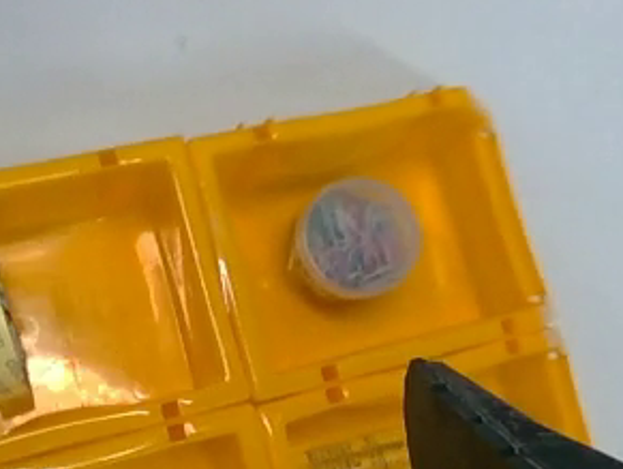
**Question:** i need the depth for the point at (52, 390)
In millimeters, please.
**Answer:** 398mm

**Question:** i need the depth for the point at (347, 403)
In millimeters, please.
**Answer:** 360mm

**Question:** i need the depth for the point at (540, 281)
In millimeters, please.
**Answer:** 443mm

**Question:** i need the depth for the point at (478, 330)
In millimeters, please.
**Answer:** 386mm

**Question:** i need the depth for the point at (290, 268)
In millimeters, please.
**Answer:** 447mm

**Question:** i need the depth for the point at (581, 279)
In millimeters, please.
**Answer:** 499mm

